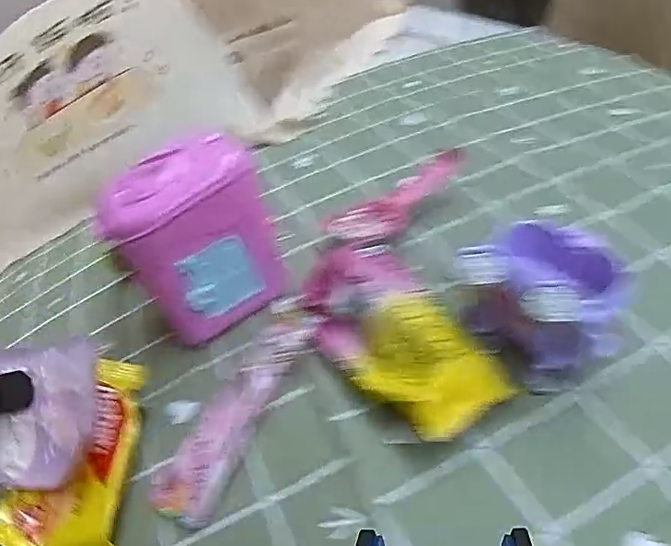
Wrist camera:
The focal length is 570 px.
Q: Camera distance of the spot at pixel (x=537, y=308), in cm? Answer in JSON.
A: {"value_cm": 20.4}
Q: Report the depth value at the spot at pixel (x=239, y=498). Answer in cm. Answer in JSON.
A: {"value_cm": 22.9}
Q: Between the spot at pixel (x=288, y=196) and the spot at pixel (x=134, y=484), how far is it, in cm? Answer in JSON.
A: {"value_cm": 24.4}
